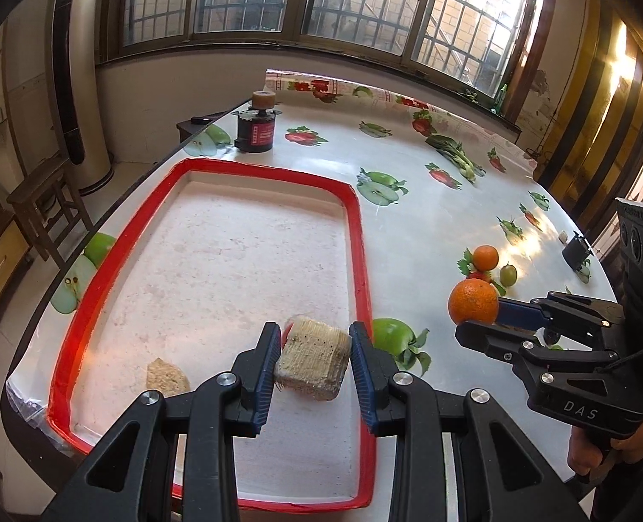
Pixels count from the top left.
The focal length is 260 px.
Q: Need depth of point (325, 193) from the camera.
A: Around 294 millimetres.
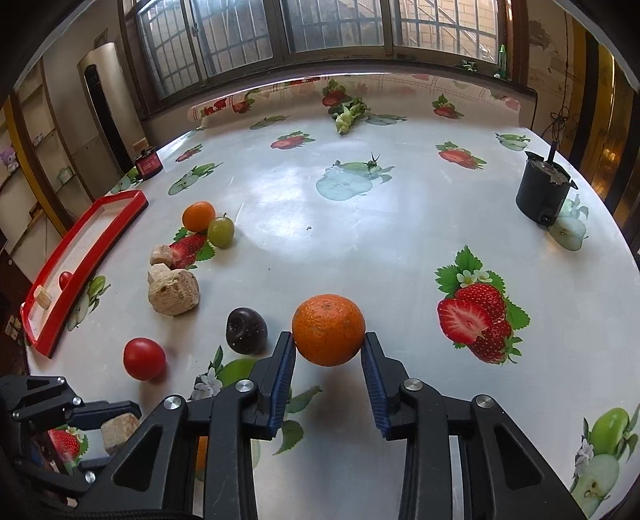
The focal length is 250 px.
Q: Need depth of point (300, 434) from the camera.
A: Around 112 millimetres.
